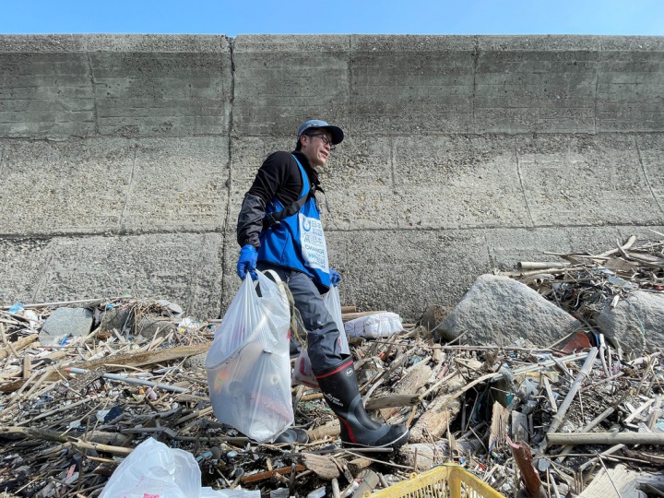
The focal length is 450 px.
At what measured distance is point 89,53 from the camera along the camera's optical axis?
5410mm

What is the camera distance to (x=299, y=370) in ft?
9.43

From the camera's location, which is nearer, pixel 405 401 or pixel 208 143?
pixel 405 401

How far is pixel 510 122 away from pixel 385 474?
187 inches

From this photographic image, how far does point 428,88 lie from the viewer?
5.61 m

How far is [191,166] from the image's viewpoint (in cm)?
549

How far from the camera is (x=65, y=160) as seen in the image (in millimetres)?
5492

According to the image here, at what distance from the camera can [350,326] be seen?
4258 millimetres

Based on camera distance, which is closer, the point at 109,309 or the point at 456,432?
the point at 456,432

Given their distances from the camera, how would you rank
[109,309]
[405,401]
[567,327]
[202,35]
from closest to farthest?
[405,401] → [567,327] → [109,309] → [202,35]

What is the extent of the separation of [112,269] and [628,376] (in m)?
4.85

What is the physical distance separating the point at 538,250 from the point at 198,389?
152 inches

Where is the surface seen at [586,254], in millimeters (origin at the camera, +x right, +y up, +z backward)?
(2782, -66, -4969)

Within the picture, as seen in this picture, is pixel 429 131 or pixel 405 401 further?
pixel 429 131

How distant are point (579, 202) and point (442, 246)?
1.77 meters

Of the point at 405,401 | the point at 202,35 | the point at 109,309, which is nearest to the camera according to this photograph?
the point at 405,401

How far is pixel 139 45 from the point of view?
17.9ft

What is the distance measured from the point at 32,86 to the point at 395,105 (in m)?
4.39

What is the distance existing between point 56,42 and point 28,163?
4.83ft

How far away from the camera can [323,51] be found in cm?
548

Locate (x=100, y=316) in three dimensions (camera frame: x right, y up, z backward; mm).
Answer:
(-2380, -696, -4656)

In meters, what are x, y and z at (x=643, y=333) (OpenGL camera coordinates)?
(2.49, -0.67, -3.62)

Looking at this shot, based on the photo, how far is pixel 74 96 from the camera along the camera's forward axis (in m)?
5.50
